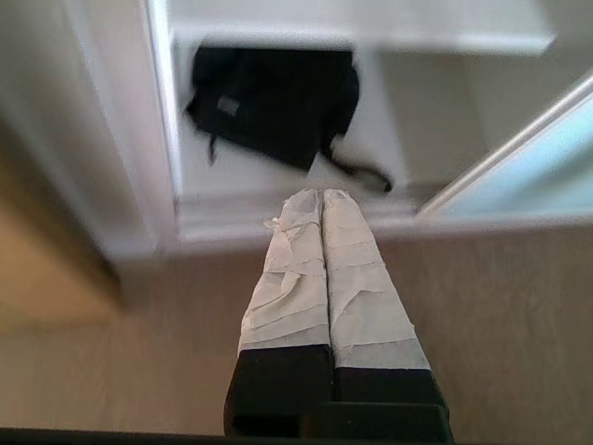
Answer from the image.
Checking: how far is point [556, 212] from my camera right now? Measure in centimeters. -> 104.8 cm.
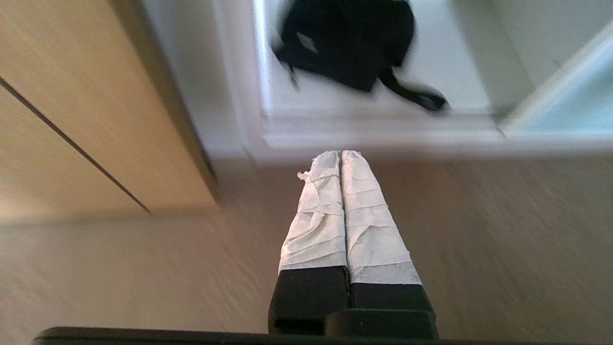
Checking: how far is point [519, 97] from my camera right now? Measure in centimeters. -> 89.1 cm.
